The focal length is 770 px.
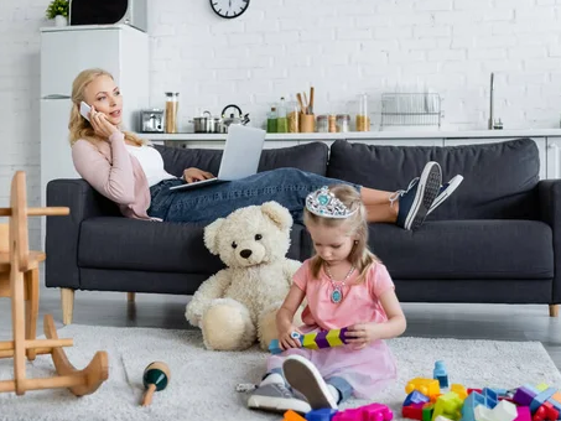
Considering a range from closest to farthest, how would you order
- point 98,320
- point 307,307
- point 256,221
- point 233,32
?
point 307,307 < point 256,221 < point 98,320 < point 233,32

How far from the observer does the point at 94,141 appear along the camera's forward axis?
2956 millimetres

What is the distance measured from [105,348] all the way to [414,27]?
139 inches

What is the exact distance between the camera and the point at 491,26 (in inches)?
201

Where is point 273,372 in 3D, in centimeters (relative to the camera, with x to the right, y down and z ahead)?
(-2, 39, 187)

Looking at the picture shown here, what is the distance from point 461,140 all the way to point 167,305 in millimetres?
2134

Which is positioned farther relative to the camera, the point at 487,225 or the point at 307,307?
the point at 487,225

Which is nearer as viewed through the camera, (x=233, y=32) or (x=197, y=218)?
(x=197, y=218)

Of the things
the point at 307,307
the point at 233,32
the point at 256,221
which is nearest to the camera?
the point at 307,307

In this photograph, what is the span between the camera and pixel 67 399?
6.05ft

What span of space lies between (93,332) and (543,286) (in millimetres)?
1541

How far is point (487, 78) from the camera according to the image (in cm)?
512

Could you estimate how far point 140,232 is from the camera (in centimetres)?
278

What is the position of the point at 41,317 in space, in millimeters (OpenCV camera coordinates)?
(-957, 429, 3059)

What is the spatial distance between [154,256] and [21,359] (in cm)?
106

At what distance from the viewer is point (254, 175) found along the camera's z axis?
2975 mm

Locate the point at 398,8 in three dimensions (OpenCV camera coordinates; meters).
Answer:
(0.79, -1.36, 5.19)

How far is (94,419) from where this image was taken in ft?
5.63

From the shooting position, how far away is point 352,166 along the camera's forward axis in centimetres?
330

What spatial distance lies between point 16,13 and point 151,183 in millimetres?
3187

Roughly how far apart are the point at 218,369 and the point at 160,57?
3.75m

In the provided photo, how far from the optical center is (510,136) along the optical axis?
4.59 m

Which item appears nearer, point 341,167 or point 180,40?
point 341,167
